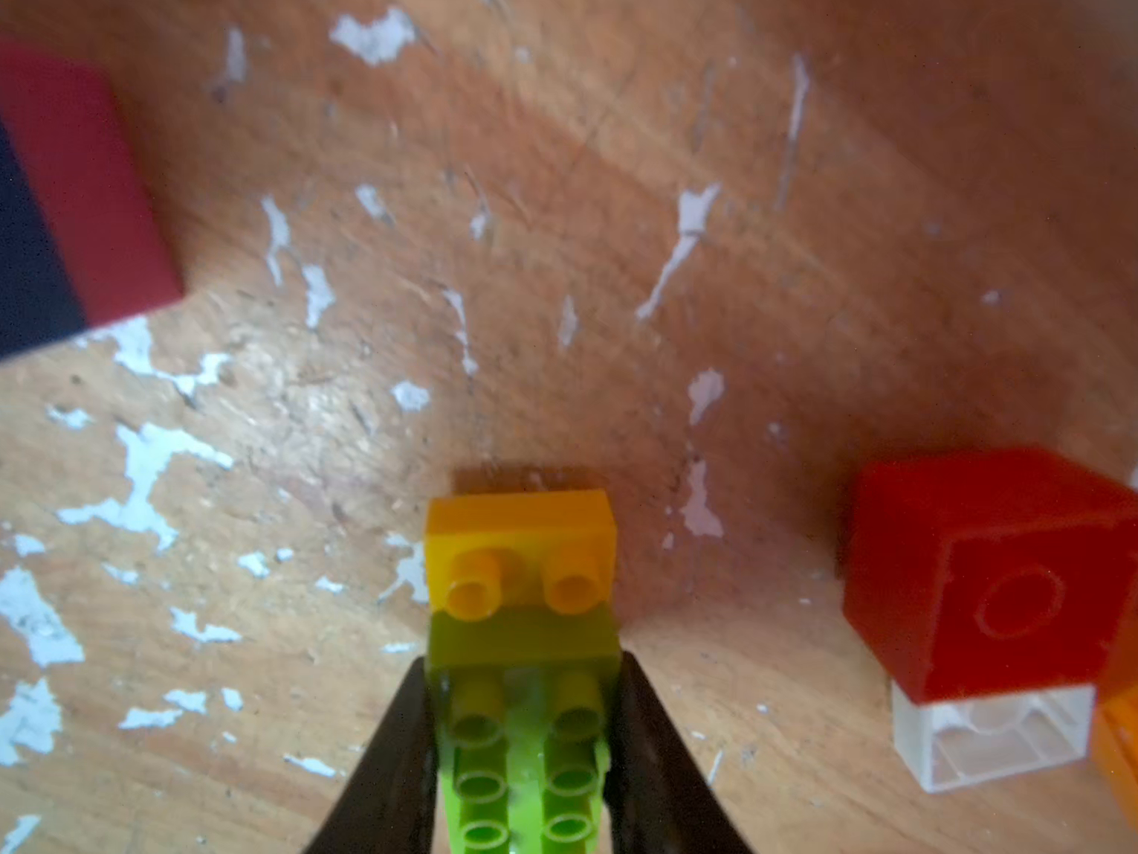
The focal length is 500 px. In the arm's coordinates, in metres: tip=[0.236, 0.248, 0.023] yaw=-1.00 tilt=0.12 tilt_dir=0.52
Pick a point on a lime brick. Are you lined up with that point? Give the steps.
Lime brick: at (524, 766)
Spot straight below the gripper: (527, 680)
Error right in the image ≈ 0.000 m
Error up in the image ≈ -0.008 m
Image right, in the arm's axes = (cos(yaw), sin(yaw)) = (cos(-1.00), sin(-1.00)) = (0.540, -0.841)
Image up, in the arm's axes = (-sin(yaw), cos(yaw)) = (0.841, 0.540)
Move = error right × image right + error up × image up = 0.000 × (0.540, -0.841) + (-0.008) × (0.841, 0.540) = (-0.007, -0.004) m
New position = tip + move = (0.236, 0.248) + (-0.007, -0.004) = (0.229, 0.244) m
Distance to move = √((-0.007)² + (-0.004)²) = 0.008 m
Lined up (within 0.02 m)? 0.008 < 0.02, so yes
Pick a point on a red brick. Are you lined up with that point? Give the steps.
Red brick: at (1000, 571)
Spot straight below the gripper: (527, 680)
Error right in the image ≈ 0.072 m
Error up in the image ≈ 0.030 m
Image right, in the arm's axes = (cos(yaw), sin(yaw)) = (cos(-1.00), sin(-1.00)) = (0.540, -0.841)
Image up, in the arm's axes = (-sin(yaw), cos(yaw)) = (0.841, 0.540)
Move = error right × image right + error up × image up = 0.072 × (0.540, -0.841) + 0.030 × (0.841, 0.540) = (0.064, -0.044) m
New position = tip + move = (0.236, 0.248) + (0.064, -0.044) = (0.300, 0.204) m
Distance to move = √(0.064² + (-0.044)²) = 0.078 m
Lined up (within 0.02 m)? 0.078 ≥ 0.02, so no
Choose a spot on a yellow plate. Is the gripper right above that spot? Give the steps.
Yellow plate: at (521, 534)
Spot straight below the gripper: (527, 680)
Error right in the image ≈ -0.001 m
Error up in the image ≈ 0.032 m
Image right, in the arm's axes = (cos(yaw), sin(yaw)) = (cos(-1.00), sin(-1.00)) = (0.540, -0.841)
Image up, in the arm's axes = (-sin(yaw), cos(yaw)) = (0.841, 0.540)
Move = error right × image right + error up × image up = -0.001 × (0.540, -0.841) + 0.032 × (0.841, 0.540) = (0.026, 0.018) m
New position = tip + move = (0.236, 0.248) + (0.026, 0.018) = (0.262, 0.266) m
Distance to move = √(0.026² + 0.018²) = 0.032 m
Lined up (within 0.02 m)? 0.032 ≥ 0.02, so no
